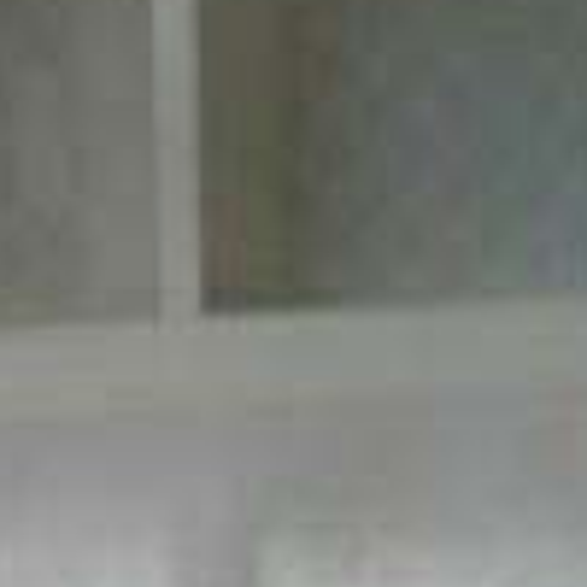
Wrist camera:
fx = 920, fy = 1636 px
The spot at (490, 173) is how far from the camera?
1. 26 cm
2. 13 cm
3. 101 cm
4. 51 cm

2

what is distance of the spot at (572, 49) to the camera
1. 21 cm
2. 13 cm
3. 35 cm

2

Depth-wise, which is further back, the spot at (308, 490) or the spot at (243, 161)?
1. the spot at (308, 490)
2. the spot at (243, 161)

2

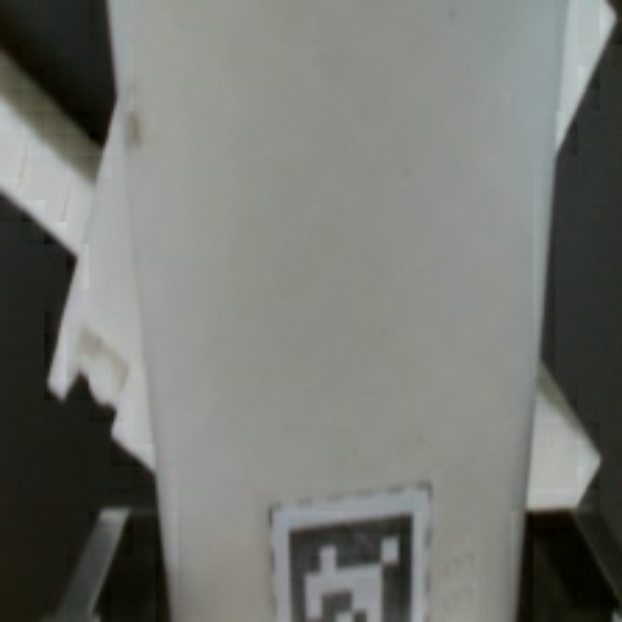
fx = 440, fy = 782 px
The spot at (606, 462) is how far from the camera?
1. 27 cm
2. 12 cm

1

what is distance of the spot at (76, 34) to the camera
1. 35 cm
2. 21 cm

2

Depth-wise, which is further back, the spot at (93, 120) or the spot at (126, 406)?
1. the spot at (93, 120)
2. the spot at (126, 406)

1

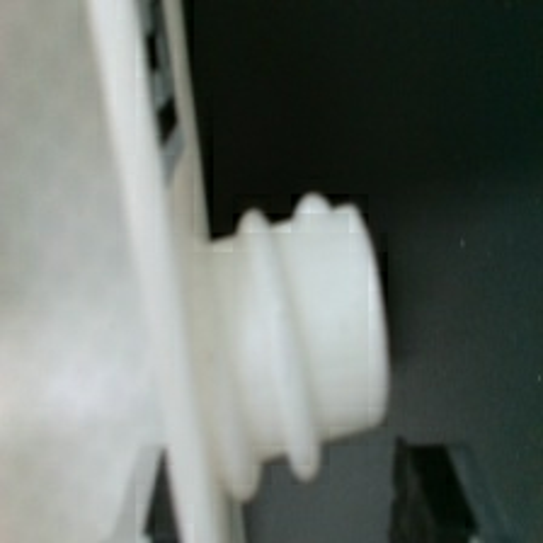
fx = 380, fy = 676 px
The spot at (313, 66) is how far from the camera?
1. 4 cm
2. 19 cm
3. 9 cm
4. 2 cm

3

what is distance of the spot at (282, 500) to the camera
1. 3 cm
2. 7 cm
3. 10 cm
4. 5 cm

3

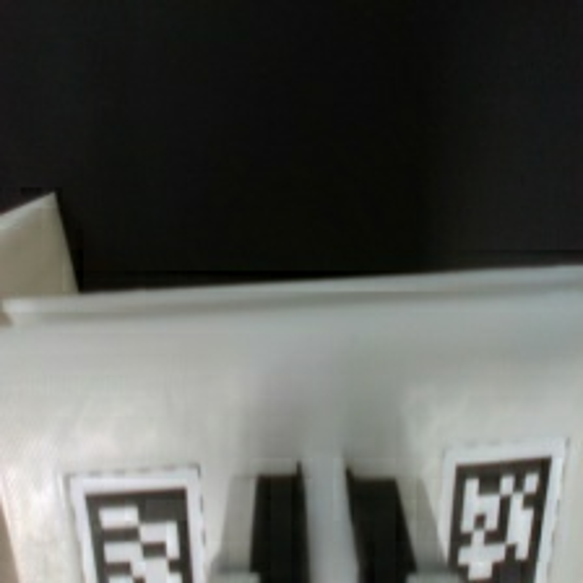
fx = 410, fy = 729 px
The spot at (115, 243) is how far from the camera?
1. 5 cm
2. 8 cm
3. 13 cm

3

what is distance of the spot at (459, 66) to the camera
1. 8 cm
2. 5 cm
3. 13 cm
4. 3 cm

3

